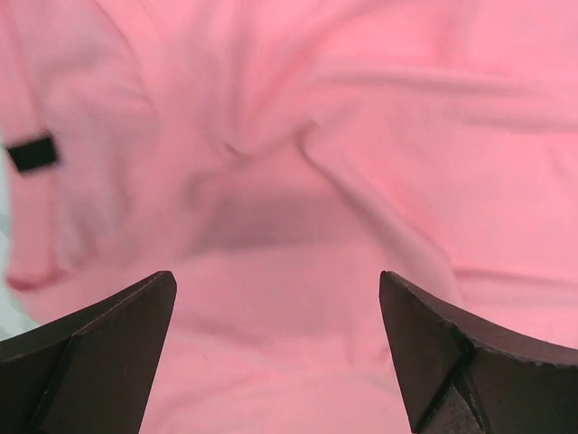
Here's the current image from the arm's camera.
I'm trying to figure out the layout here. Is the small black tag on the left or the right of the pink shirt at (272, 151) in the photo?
Left.
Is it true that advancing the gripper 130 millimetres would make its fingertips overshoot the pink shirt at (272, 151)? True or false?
True.
